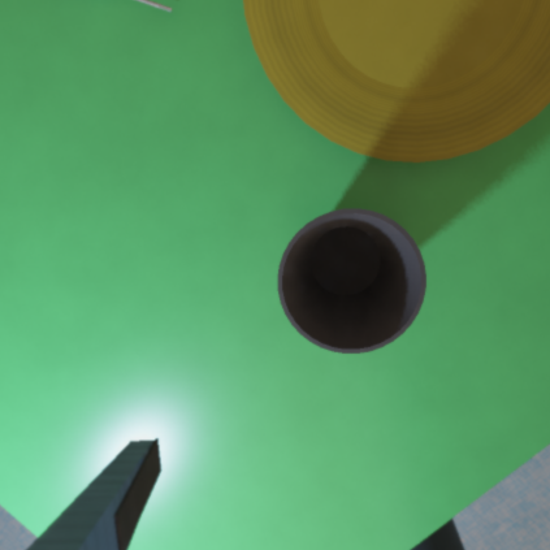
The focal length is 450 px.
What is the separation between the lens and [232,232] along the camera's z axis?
391mm

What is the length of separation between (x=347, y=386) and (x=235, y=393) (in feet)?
0.336

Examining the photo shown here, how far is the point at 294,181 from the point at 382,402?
209 mm

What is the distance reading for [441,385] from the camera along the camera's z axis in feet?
1.281

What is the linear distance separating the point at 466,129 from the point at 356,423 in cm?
26.3

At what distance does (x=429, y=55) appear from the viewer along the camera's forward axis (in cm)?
34.6

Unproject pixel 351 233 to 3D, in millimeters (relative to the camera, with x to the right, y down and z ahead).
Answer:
(64, -34, 375)

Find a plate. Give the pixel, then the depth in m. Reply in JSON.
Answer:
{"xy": [424, 27], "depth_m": 0.344}

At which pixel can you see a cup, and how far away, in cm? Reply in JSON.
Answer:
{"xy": [351, 281], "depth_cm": 38.1}

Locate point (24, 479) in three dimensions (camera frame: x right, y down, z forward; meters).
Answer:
(-0.251, 0.206, 0.457)

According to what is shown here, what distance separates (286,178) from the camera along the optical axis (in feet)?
1.240

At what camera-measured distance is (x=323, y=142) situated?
37.0cm

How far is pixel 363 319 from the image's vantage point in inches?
12.88

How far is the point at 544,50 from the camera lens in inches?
12.98

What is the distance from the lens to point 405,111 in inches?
13.76
